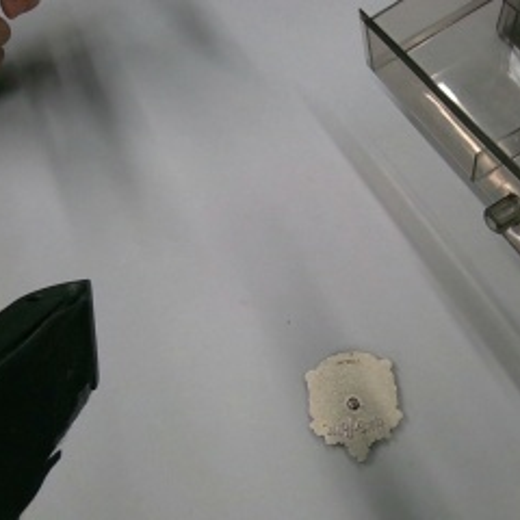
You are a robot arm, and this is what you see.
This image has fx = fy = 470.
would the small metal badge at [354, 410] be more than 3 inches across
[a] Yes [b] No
[b] No
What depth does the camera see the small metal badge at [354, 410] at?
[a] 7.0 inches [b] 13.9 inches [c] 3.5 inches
[a] 7.0 inches
